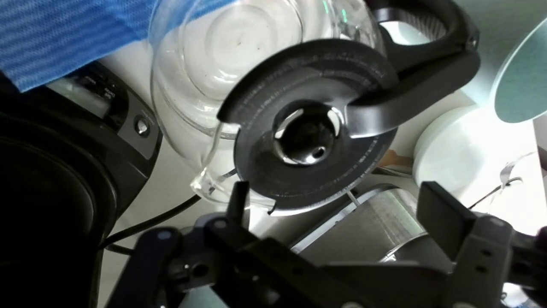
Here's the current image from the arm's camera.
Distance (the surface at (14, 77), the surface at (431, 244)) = 37.2 centimeters
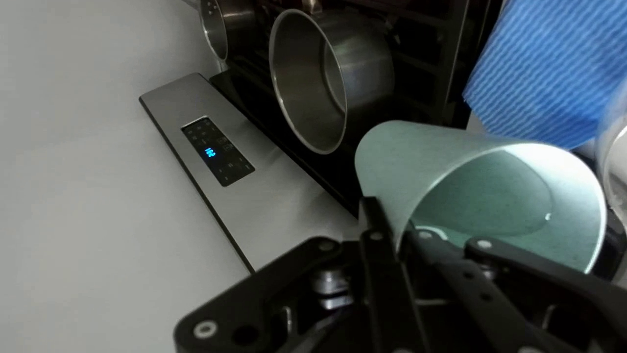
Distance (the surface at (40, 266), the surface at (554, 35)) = 86.3 centimeters
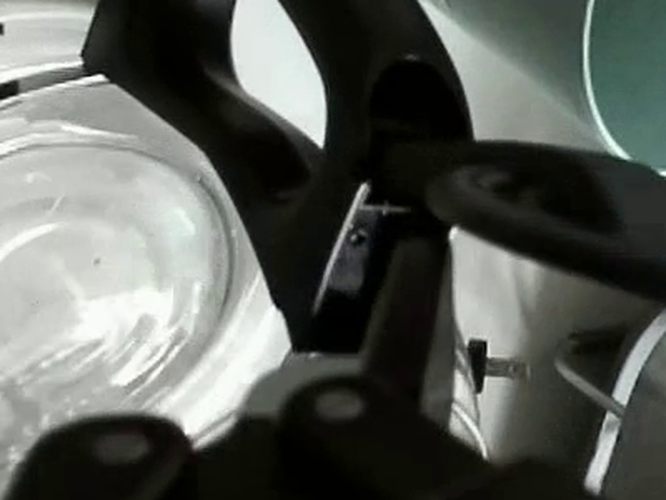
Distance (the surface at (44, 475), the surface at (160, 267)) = 26.8 centimeters
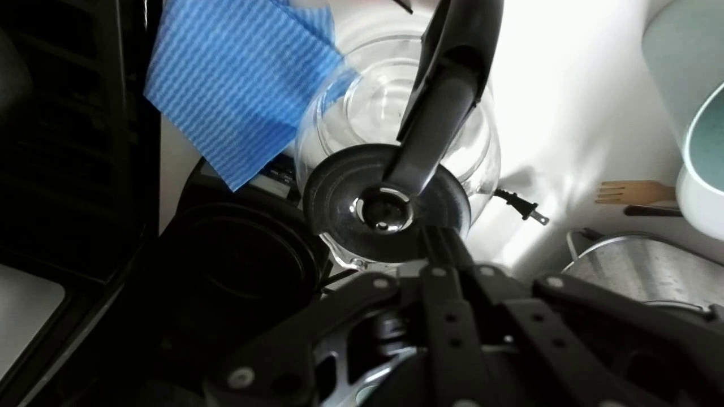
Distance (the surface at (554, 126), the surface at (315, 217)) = 21.9 centimeters
